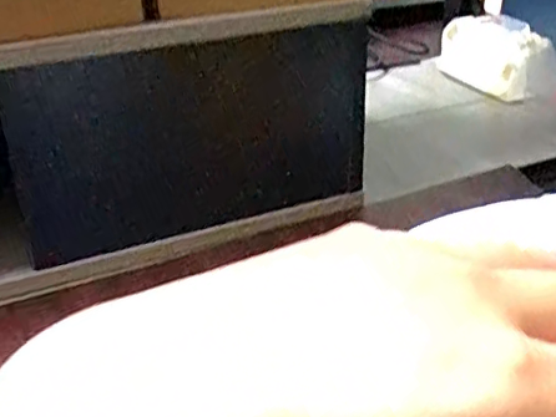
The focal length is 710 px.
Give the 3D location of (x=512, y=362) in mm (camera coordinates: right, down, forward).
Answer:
(42, 27, 127)

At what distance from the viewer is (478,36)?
3.247 feet

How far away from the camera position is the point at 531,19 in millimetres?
957

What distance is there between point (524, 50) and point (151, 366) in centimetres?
82.6

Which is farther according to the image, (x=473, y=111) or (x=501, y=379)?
(x=473, y=111)

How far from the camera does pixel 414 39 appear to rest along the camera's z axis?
1304 mm

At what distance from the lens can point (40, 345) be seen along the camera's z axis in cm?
16.1

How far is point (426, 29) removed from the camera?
1.34m

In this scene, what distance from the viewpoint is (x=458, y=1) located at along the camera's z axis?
1210mm

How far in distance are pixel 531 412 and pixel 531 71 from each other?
0.88 m

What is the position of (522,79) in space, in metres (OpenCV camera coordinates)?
(0.316, -0.167, 0.908)

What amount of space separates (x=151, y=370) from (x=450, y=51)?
0.91 m

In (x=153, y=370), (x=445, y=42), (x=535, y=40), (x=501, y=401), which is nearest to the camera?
(x=501, y=401)

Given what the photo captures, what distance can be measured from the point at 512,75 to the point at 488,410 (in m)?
0.87

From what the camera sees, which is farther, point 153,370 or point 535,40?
point 535,40

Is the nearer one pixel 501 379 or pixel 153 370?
pixel 501 379

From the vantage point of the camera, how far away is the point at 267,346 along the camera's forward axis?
184mm

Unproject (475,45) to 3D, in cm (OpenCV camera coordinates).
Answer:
(27.8, -23.0, 99.0)

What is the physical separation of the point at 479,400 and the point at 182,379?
0.09m

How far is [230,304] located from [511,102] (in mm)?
831

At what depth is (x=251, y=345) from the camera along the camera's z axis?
183 millimetres

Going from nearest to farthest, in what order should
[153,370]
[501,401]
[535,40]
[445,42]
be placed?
[501,401]
[153,370]
[535,40]
[445,42]

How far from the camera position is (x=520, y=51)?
90.2 cm
